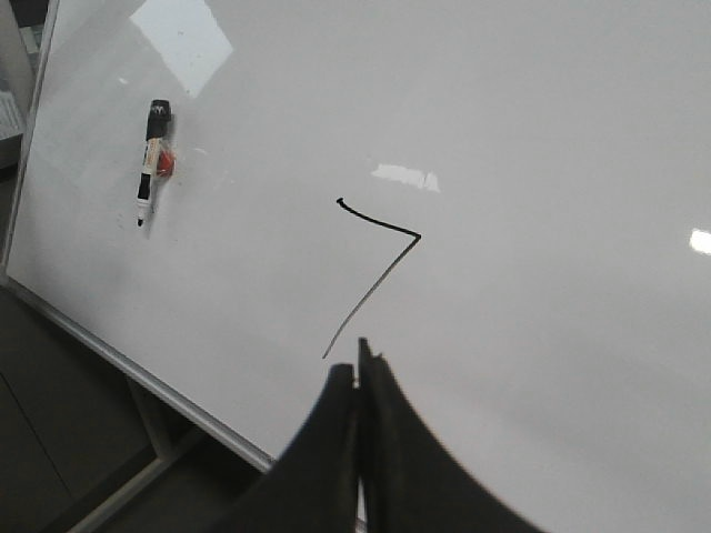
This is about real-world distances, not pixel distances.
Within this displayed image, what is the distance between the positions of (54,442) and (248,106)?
0.861 meters

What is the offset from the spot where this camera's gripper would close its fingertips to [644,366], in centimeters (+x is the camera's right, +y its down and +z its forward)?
(18.0, 3.9, 22.8)

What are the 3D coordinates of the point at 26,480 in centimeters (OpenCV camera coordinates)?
(-62.0, 43.1, 104.9)

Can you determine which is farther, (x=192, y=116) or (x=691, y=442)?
(x=192, y=116)

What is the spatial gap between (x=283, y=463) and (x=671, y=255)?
1.096ft

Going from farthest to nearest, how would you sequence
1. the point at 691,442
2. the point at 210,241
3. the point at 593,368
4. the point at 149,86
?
1. the point at 149,86
2. the point at 210,241
3. the point at 593,368
4. the point at 691,442

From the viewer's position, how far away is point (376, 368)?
10.9 centimetres

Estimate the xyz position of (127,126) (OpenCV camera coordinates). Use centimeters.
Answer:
(-27.4, -15.6, 67.1)

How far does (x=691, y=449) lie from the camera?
1.076 feet

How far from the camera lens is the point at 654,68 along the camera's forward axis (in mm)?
352

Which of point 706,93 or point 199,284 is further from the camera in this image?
point 199,284

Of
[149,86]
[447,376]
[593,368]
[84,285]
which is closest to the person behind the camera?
[593,368]

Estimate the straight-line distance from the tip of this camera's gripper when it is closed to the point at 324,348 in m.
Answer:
0.377

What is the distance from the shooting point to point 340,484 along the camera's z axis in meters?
0.071

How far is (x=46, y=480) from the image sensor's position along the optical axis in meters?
1.082

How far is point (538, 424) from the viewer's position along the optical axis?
0.381m

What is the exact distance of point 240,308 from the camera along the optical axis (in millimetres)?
549

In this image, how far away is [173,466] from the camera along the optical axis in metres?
1.294

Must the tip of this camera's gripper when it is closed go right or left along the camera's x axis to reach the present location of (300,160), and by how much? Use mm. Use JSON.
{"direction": "left", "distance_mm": 51}

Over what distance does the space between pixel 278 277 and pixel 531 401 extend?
25.4 centimetres

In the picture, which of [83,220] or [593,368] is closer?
[593,368]

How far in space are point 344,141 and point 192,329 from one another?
264 mm

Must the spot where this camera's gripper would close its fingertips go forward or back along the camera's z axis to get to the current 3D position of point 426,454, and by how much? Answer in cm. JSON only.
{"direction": "back", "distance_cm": 3.9}

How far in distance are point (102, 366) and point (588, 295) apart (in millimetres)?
969

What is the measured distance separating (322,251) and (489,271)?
0.157 metres

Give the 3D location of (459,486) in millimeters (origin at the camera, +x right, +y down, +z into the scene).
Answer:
(14, 29, 70)

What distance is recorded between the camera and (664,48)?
1.146 feet
